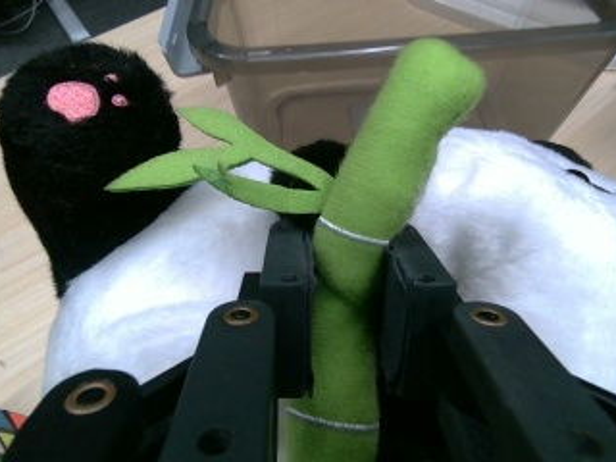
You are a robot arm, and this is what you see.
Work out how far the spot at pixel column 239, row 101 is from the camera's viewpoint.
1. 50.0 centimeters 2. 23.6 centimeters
2.
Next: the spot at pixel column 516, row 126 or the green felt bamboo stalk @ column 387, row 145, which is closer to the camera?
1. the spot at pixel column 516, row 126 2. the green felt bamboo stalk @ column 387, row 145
2.
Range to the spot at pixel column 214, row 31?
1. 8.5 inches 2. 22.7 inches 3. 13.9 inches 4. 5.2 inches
1.
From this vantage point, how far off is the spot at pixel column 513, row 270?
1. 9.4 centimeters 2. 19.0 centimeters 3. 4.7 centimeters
1.
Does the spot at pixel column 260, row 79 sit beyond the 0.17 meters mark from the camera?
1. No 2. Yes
2.
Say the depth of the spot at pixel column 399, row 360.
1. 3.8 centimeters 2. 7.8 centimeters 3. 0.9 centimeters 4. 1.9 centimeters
2.
